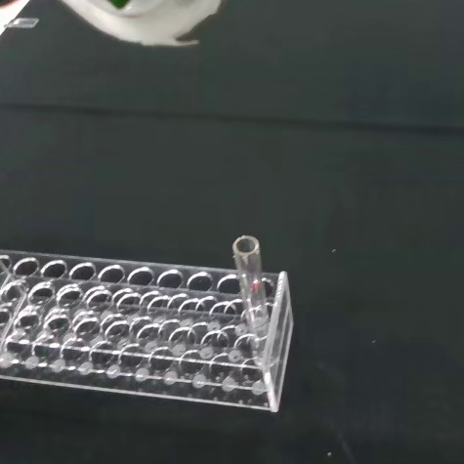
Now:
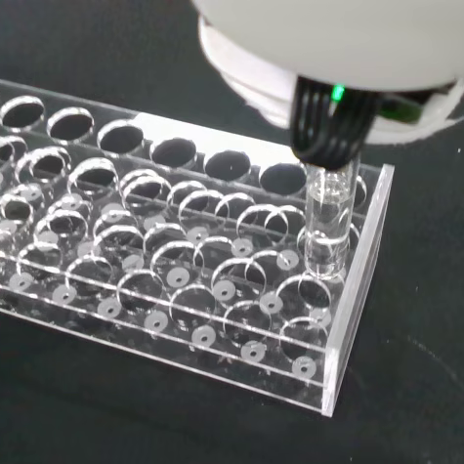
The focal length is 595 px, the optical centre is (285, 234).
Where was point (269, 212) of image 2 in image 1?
[225, 305]
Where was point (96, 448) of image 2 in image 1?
[149, 450]
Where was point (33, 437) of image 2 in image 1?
[113, 451]
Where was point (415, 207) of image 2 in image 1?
[312, 286]
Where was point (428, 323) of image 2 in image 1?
[324, 352]
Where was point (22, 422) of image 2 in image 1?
[105, 444]
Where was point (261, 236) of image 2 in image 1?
[223, 319]
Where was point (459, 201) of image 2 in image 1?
[337, 279]
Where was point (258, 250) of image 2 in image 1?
[223, 326]
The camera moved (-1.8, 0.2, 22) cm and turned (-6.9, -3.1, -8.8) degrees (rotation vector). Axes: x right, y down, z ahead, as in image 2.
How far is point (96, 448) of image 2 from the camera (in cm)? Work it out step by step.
Match in image 1: (149, 450)
Lens distortion: small
Without the rotation = (149, 450) rotated by (6.9, 3.1, 8.8) degrees = (162, 351)
Parallax in y = 351 - 448 = -97 px
Pixels from centre = 351 - 234 = 117 px
Depth = (focal length · move down - pixels from centre · move ahead) / parallax = (595 · 0.2 - 117 · 22) / (-97) = (119 - 2574) / (-97) = -2455 / (-97) = 25.3 cm
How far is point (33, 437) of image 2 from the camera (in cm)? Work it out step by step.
Match in image 1: (113, 451)
Lens distortion: small
Without the rotation = (113, 451) rotated by (6.9, 3.1, 8.8) degrees = (128, 346)
Parallax in x = 128 - 33 = 95 px
Pixels from centre = 128 - 285 = -157 px
Depth = (focal length · move right - pixels from centre · move ahead) / parallax = (595 · (-1.8) - (-157) · 22) / 95 = (-1071 - (-3454)) / 95 = 2383 / 95 = 25.1 cm
